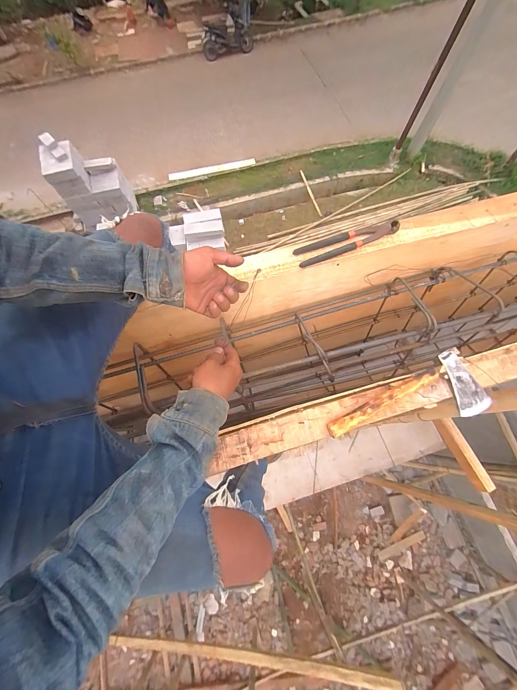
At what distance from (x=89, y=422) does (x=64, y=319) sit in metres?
0.157

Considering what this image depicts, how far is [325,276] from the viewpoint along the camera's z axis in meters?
0.574

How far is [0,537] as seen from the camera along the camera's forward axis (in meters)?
0.307

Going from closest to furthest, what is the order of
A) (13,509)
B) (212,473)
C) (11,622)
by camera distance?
(11,622)
(13,509)
(212,473)

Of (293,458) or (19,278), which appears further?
(293,458)

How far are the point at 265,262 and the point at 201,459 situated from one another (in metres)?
0.384

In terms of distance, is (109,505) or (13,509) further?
(13,509)

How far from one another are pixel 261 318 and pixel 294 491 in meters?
1.992

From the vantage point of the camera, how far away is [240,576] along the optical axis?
1.279ft

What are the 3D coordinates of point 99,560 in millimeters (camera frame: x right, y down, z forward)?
(-140, 190, 239)

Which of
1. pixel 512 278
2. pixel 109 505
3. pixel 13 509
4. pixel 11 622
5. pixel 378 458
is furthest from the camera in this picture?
pixel 378 458

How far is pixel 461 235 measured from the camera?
21.99 inches

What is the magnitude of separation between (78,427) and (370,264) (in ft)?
1.963

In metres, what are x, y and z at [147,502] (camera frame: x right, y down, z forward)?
(-0.112, 0.159, 0.274)

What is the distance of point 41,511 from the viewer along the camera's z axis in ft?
1.080

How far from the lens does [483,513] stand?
3.998ft

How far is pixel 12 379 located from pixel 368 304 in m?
0.758

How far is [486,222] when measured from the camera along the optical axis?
54.9cm

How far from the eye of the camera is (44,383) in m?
0.369

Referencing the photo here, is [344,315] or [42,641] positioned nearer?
[42,641]

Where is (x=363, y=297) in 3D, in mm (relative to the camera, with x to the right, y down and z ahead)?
(246, -112, 640)

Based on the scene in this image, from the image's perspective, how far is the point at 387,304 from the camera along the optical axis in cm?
77.6

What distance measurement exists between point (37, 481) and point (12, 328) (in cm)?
20.8
